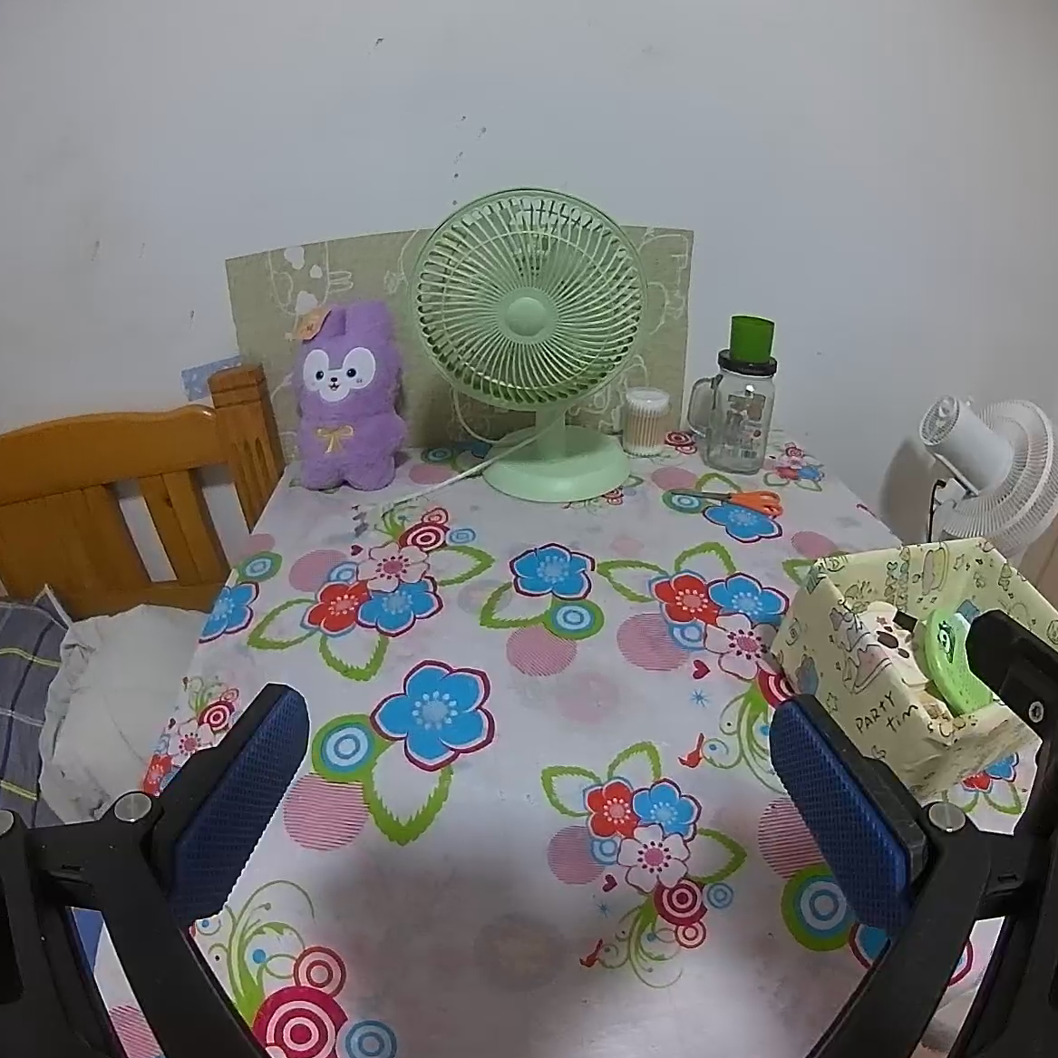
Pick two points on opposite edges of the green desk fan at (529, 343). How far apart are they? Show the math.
True size ≈ 19.5 cm
Endpoints: (420, 333), (630, 354)
Size in the image = √((630 − 420)² + (354 − 333)²) = 211 px
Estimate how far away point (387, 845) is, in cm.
27.7
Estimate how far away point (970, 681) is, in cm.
26.7
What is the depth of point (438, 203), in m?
0.568
